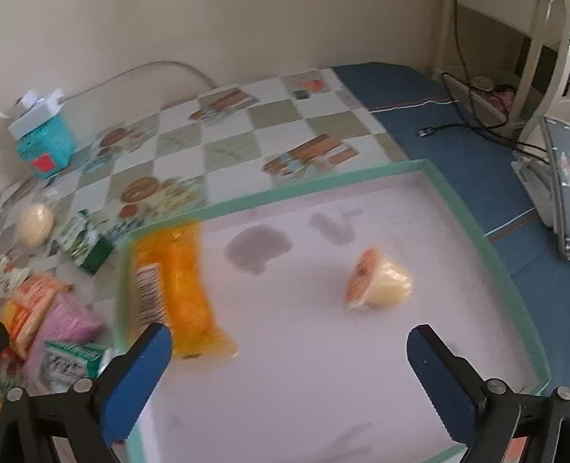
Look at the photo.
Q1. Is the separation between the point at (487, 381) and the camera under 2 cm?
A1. no

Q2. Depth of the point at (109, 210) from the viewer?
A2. 28.7 cm

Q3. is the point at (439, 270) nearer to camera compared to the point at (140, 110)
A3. yes

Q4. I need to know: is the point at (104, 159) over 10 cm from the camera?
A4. yes

